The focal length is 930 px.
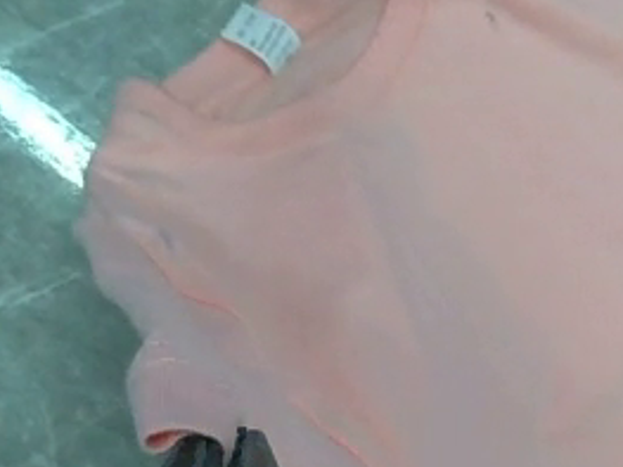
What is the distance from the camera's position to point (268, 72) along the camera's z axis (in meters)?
0.463

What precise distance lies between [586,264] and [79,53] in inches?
11.02

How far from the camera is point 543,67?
1.650 ft

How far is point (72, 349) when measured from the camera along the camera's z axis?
0.427 m

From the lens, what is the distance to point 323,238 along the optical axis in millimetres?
455

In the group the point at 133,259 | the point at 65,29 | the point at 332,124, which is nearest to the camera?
the point at 133,259

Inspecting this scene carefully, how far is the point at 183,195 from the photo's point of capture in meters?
0.429

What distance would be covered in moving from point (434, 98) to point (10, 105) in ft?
0.684

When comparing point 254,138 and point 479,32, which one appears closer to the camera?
point 254,138

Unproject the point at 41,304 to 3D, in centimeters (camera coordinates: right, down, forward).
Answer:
(-12.6, 3.3, 42.5)

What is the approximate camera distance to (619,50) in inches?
20.28

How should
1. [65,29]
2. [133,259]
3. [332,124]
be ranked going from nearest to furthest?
1. [133,259]
2. [65,29]
3. [332,124]

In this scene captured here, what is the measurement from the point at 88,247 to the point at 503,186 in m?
0.216

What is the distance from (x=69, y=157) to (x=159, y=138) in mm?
43

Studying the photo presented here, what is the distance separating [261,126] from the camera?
0.453 meters

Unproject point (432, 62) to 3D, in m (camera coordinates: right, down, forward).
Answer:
(0.061, -0.085, 0.486)

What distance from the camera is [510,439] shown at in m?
0.479

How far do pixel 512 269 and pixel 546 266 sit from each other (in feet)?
0.063

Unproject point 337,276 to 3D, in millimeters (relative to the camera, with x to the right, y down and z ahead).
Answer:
(12, 21, 455)

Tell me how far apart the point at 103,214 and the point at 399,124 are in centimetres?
15.7

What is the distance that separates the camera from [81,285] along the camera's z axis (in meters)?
0.430

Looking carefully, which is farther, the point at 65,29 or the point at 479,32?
the point at 479,32
